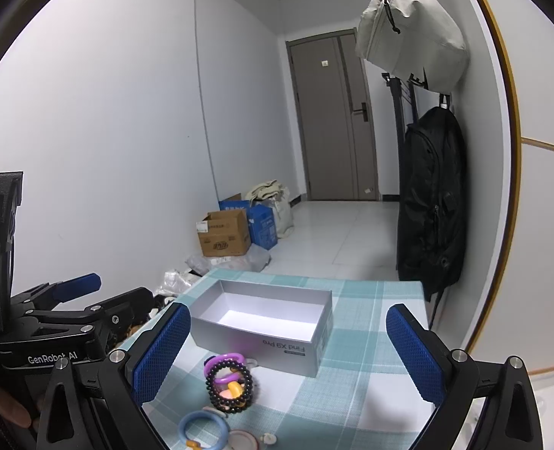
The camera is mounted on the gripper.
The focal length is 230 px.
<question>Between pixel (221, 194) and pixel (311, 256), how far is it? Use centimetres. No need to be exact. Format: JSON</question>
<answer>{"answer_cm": 73}</answer>
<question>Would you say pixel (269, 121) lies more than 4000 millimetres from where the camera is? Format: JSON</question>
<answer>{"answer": false}</answer>
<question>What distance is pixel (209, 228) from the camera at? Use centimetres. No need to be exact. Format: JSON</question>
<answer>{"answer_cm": 126}</answer>
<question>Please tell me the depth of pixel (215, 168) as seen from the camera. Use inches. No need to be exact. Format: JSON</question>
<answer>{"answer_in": 59}</answer>
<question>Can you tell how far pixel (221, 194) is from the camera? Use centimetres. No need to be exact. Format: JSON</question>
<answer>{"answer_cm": 156}</answer>
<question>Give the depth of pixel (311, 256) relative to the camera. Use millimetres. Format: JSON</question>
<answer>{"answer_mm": 1435}</answer>
